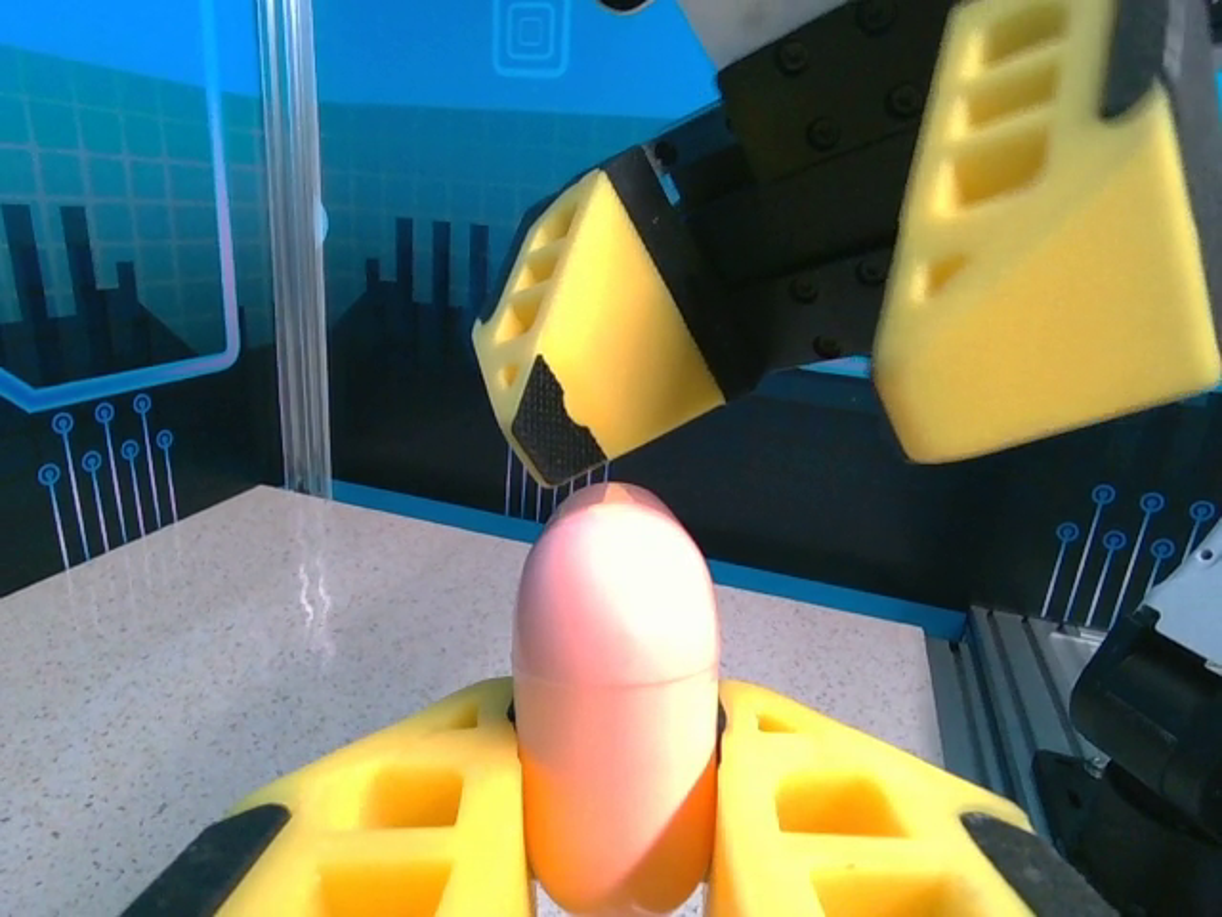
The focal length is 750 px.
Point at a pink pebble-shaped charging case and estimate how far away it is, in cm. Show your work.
Location: (617, 644)
Edge pixels: (514, 700), (716, 700)
Size in the image = 716 - 514 = 202 px
True size ≈ 1.9 cm
Depth = focal length * true size / size in the image = 750 * 1.9 / 202 = 7.1 cm
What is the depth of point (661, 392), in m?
0.152
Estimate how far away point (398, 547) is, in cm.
71.3
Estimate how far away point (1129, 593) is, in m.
0.643
